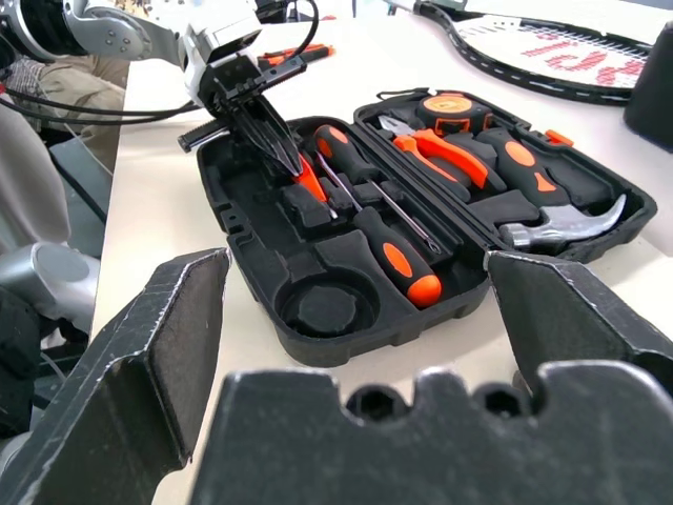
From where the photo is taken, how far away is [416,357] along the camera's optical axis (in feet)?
0.778

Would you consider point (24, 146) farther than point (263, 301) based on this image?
Yes

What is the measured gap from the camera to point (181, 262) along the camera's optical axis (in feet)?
0.268

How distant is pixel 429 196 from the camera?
0.296m

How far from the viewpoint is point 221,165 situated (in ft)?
1.171

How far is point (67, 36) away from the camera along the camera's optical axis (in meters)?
0.355

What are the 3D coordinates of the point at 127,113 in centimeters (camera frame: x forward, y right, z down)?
(44.7, -22.0, -14.5)

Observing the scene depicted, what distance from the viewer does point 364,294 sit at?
9.46 inches

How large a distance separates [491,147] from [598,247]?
128mm

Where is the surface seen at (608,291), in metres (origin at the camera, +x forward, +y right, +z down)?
(0.069, 0.046, 0.007)

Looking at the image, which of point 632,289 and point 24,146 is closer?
point 632,289

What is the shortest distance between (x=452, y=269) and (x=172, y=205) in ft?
0.727

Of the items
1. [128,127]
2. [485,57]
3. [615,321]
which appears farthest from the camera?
[485,57]

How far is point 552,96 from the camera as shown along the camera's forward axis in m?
0.517

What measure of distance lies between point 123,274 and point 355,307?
16.2cm

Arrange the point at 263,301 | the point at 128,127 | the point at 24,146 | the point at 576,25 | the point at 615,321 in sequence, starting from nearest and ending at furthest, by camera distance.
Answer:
the point at 615,321 → the point at 263,301 → the point at 128,127 → the point at 576,25 → the point at 24,146

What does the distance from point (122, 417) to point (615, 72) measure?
2.297 ft

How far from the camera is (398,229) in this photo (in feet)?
0.943

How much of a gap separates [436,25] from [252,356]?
0.724 m

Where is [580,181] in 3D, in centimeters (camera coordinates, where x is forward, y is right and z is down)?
(31.9, 19.1, -5.1)

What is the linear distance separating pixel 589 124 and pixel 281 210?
370 mm

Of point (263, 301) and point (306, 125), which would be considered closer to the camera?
point (263, 301)

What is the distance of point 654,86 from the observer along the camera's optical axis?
41.9 centimetres
